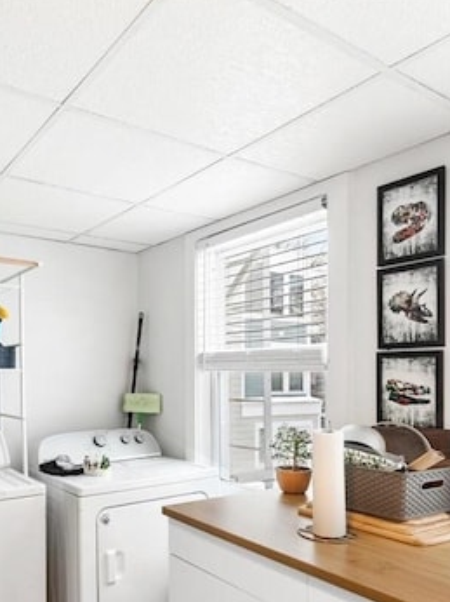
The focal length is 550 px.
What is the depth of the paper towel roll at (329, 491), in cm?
155.5
